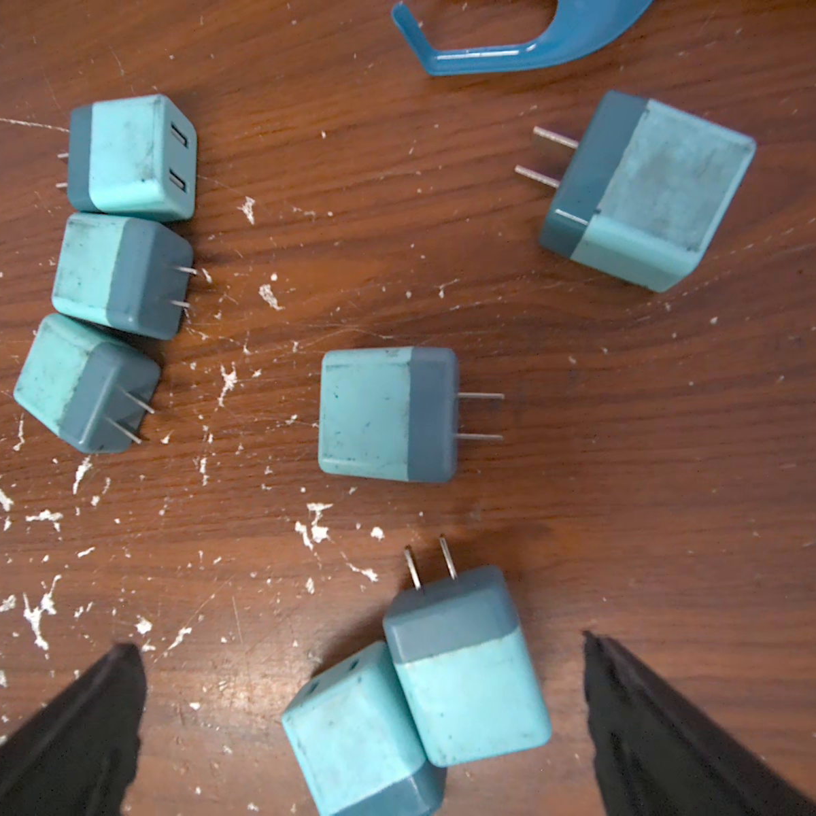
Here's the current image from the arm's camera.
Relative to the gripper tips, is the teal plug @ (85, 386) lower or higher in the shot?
higher

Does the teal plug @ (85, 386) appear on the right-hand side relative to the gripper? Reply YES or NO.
NO

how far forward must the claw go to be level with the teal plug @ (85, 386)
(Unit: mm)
106 millimeters

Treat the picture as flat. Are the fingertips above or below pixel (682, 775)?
above

